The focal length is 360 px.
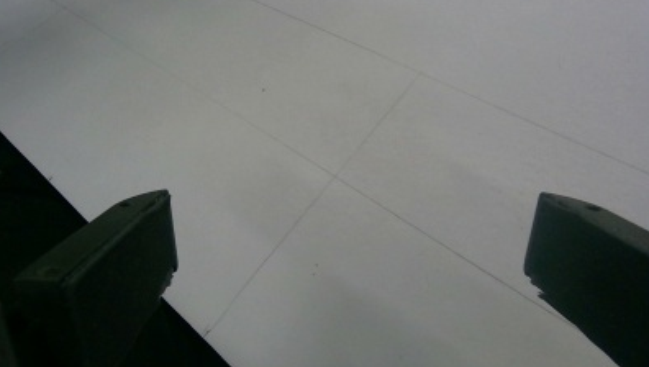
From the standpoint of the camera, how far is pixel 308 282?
18.4 centimetres

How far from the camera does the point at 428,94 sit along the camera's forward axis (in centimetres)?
22.7

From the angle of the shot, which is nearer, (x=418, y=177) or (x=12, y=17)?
(x=418, y=177)

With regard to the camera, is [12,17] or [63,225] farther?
[12,17]

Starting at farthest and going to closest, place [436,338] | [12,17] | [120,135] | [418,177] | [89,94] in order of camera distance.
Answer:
[12,17], [89,94], [120,135], [418,177], [436,338]

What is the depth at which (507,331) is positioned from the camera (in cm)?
16.4

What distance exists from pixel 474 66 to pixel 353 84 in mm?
79

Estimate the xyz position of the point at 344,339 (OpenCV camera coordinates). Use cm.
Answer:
(1.0, 7.5, 17.0)

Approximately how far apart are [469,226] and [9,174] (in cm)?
32.4

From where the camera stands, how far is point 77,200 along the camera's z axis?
0.220 metres

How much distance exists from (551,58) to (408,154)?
0.379 ft

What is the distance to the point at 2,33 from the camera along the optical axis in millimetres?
305

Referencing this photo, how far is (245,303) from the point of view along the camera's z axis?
0.182 metres

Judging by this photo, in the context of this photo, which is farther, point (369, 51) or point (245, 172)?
point (369, 51)

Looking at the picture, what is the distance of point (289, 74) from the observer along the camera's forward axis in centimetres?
24.8

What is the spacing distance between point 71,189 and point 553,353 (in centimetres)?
28.2

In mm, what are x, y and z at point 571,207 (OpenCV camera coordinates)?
(56, 5, 82)

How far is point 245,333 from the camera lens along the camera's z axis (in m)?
0.176

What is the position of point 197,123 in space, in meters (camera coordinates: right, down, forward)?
(-0.085, -0.040, 0.237)

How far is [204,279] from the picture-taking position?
0.623 ft

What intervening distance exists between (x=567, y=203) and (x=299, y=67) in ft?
0.657

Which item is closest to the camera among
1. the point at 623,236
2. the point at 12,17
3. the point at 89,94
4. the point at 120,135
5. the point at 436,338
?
the point at 623,236

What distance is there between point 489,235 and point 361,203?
6.7 centimetres
